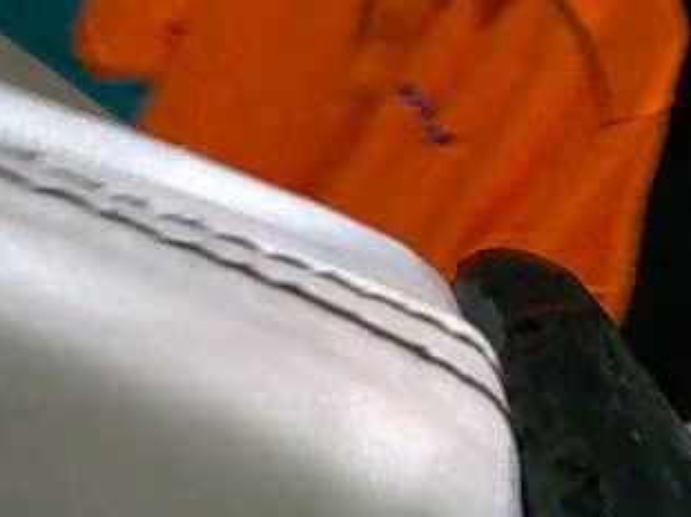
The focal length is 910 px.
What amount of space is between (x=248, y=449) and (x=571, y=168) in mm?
479

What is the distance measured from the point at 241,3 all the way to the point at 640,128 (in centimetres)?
27.5

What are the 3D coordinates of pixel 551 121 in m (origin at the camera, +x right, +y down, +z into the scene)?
(0.120, -0.080, 0.518)

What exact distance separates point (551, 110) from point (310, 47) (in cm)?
16.9

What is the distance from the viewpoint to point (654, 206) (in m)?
0.544

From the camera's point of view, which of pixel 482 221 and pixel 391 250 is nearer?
pixel 391 250

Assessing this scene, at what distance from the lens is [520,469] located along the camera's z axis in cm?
6.7

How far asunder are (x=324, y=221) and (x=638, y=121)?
0.459 meters

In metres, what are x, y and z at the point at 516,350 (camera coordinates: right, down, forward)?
(0.014, 0.008, 0.074)

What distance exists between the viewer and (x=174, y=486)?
6.5cm

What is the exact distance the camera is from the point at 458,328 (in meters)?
0.074

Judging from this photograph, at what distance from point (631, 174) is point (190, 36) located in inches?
12.58

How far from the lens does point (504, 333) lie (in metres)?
0.076

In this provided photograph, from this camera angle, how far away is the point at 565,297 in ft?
0.267

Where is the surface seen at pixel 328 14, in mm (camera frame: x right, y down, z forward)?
(-12, -158, 572)

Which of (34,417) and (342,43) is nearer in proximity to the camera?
(34,417)

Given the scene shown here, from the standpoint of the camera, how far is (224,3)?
23.82 inches

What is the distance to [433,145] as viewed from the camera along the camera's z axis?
1.831ft

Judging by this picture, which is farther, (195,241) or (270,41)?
(270,41)

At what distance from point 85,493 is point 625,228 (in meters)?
0.508

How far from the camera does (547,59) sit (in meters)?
0.507
